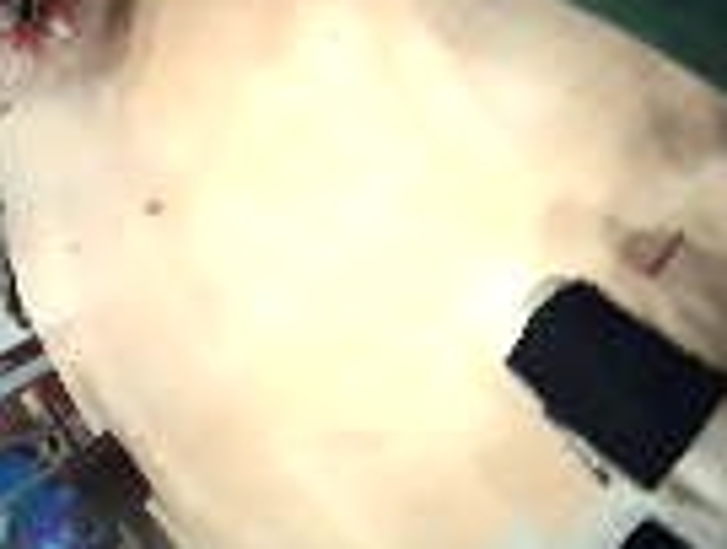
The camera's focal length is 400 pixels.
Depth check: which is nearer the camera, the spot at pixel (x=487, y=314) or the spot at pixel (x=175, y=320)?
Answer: The spot at pixel (x=487, y=314) is closer.
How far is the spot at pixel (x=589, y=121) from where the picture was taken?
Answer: Maybe 2.5 inches.
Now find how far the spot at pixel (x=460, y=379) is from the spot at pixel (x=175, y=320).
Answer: Approximately 6.1 inches.
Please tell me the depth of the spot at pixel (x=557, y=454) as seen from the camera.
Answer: It's about 3.6 inches away.
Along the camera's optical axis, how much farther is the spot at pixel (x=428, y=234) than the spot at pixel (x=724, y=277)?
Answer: Looks like 1.4 inches.
